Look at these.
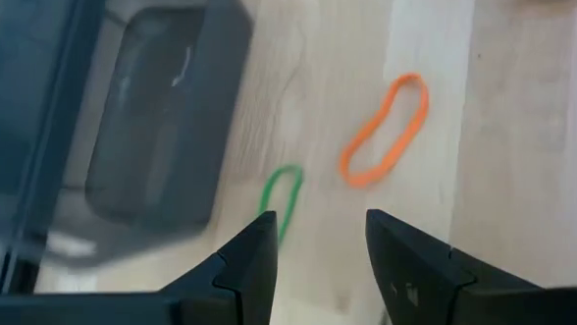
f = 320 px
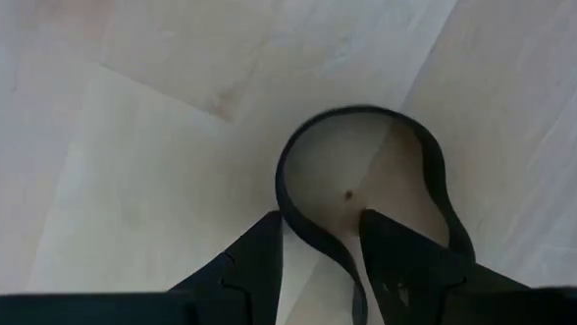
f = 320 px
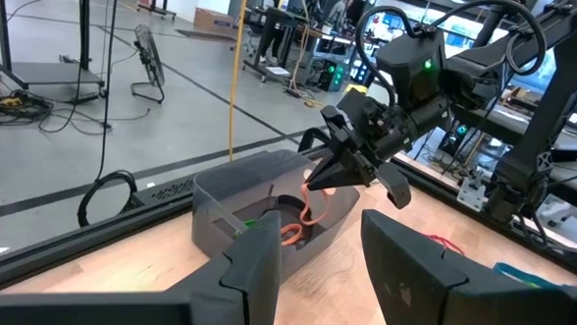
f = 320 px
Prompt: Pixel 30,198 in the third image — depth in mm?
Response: 1455 mm

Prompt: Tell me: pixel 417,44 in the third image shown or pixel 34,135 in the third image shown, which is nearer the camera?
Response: pixel 417,44 in the third image shown

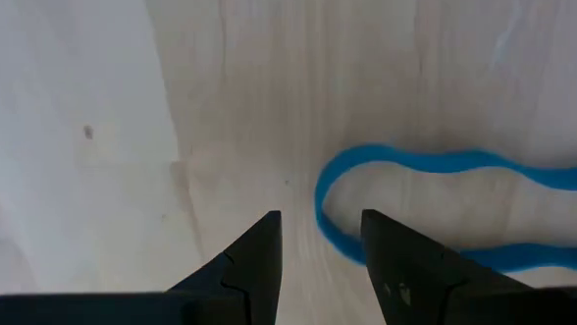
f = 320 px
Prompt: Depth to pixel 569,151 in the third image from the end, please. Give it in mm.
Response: 102 mm

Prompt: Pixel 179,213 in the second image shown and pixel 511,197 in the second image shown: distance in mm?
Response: 112 mm

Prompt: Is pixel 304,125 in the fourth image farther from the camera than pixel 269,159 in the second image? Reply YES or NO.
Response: YES

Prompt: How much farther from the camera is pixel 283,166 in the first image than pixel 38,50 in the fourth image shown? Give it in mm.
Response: 86 mm

